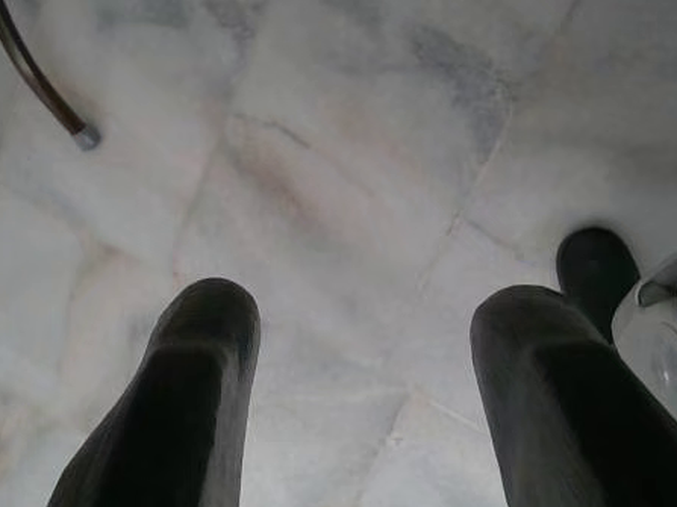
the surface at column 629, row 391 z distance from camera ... 7 cm
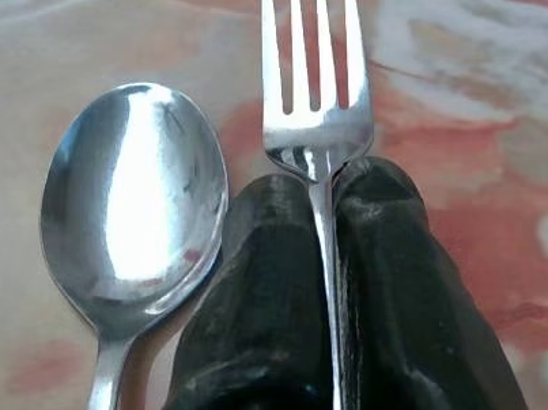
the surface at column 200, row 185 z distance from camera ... 12 cm
